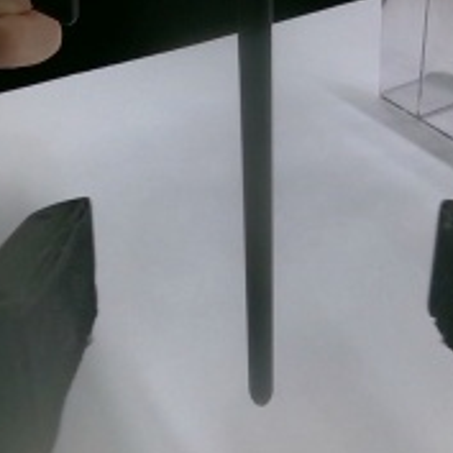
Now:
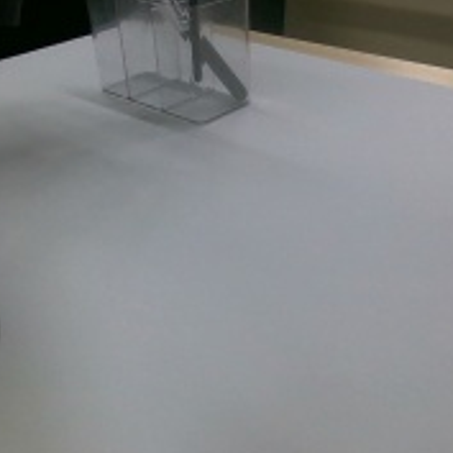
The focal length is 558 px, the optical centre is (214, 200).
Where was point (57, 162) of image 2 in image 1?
[318, 212]
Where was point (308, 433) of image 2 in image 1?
out of view
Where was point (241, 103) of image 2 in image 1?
out of view
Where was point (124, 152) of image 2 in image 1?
[409, 213]
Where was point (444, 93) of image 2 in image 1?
out of view
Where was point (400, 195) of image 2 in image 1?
out of view
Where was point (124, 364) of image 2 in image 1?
out of view
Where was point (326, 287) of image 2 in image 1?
out of view
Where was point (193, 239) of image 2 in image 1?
out of view
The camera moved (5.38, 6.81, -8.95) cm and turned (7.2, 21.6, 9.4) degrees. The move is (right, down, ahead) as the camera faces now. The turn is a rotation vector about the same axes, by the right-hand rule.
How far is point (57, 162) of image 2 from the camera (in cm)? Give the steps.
Match in image 1: (318, 212)
Lens distortion: small
With the camera's turn undone = (318, 212) rotated by (-7.2, -21.6, -9.4) degrees = (112, 283)
Parallax in y = 283 − 162 = 121 px
Pixels from centre = 283 − 200 = 83 px
Depth = (focal length × move down − pixels from centre × move ahead) / parallax = (558 × 6.81 − 83 × (-8.95)) / 121 = (3799.98 − (-742.85)) / 121 = 4542.83 / 121 = 37.5 cm
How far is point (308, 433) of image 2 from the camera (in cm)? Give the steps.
Match in image 1: out of view, so can't triangulate
Estimated depth ≈ 18.7 cm
